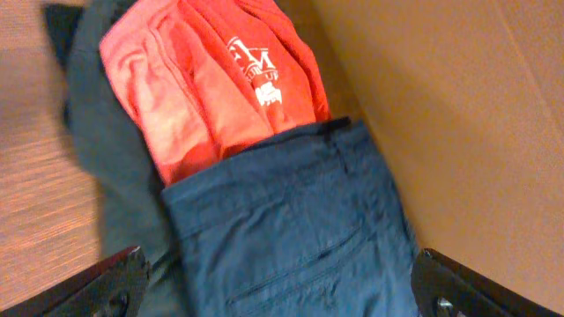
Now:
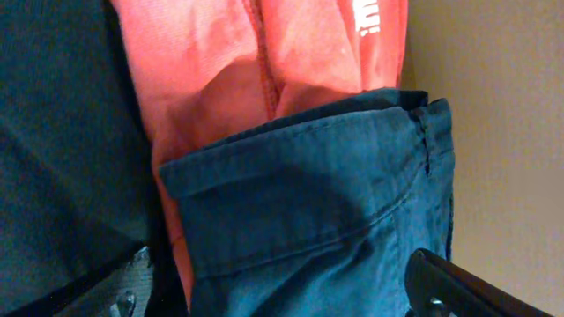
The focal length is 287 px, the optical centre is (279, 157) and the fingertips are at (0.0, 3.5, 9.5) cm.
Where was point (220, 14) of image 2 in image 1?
[186, 120]
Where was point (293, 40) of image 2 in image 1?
[222, 121]
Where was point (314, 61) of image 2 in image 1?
[237, 127]
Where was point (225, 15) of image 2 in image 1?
[188, 120]
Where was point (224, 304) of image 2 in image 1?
[198, 248]
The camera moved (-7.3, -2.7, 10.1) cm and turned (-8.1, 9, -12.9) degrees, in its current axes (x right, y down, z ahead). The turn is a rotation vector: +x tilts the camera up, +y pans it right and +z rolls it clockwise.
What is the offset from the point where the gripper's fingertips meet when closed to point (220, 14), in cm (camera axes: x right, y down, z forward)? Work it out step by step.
Same point in image 1: (186, 120)
Lens distortion: small
Without the rotation = (186, 120) rotated by (8.1, -9, 12.9) degrees = (146, 46)
Shift in x = 146 - 220 = -74 px
Pixels from centre = 146 - 279 = -133 px
Depth = (focal length * move right - pixels from centre * move ahead) / shift = (287 * (-7.3) - (-133) * 10.1) / (-74) = (-2095.1 - (-1343.3)) / (-74) = -751.8 / (-74) = 10.2 cm
Right of the camera = (x - centre x) * depth / focal length = (220 - 279) * 10.2 / 287 = -2.1 cm
Down from the camera = (y - centre y) * depth / focal length = (14 - 157) * 10.2 / 287 = -5.1 cm
From the fingertips = (right, down, depth) - fingertips = (-2.1, -5.1, 10.2) - (0.0, 3.5, 9.5) = (-2.1, -8.6, 0.7) cm
Between the fingers? no
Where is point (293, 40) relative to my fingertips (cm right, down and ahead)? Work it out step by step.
Same point in image 1: (222, 121)
Lens distortion: small
Without the rotation = (222, 121) rotated by (8.1, -9, 12.9) degrees = (186, 58)
Shift in x = 186 - 293 = -107 px
Pixels from centre = 186 - 279 = -93 px
Depth = (focal length * move right - pixels from centre * move ahead) / shift = (287 * (-7.3) - (-93) * 10.1) / (-107) = (-2095.1 - (-939.3)) / (-107) = -1155.8 / (-107) = 10.8 cm
Right of the camera = (x - centre x) * depth / focal length = (293 - 279) * 10.8 / 287 = 0.5 cm
Down from the camera = (y - centre y) * depth / focal length = (40 - 157) * 10.8 / 287 = -4.4 cm
From the fingertips = (right, down, depth) - fingertips = (0.5, -4.4, 10.8) - (0.0, 3.5, 9.5) = (0.5, -7.9, 1.3) cm
Between the fingers? no
